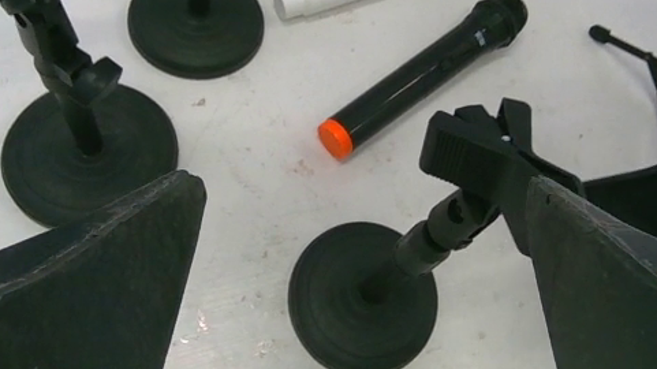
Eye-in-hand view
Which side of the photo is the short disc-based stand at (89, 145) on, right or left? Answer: Left.
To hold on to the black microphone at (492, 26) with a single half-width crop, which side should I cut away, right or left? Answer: Left.
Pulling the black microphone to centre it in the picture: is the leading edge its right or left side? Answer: Left.
